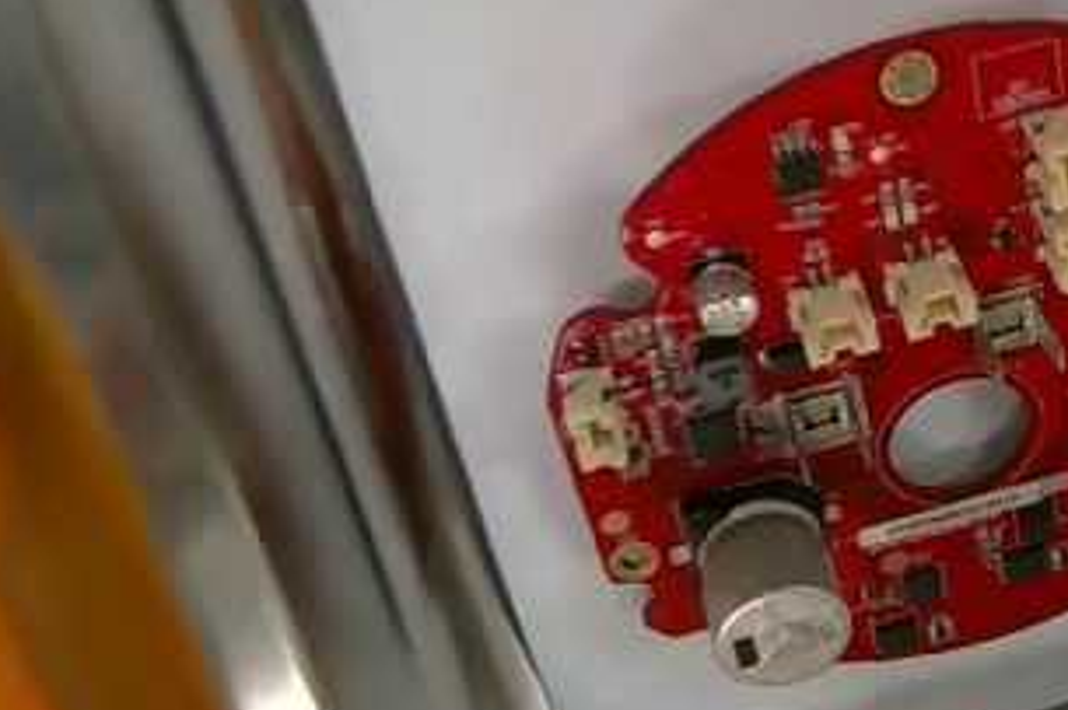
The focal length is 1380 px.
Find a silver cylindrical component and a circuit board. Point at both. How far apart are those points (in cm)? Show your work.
Silver cylindrical component: pixel (772, 599), depth: about 15.3 cm
Circuit board: pixel (807, 271), depth: about 14.9 cm
Gap across the image: about 3.7 cm
Depth gap = 15.3 - 14.9 = 0.4 cm
Distance = sqrt(gap across the image^2 + depth gap^2) = sqrt(3.7^2 + 0.4^2) = 3.7 cm
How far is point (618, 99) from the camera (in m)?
0.153
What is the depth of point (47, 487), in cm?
15.7
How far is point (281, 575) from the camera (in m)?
0.145
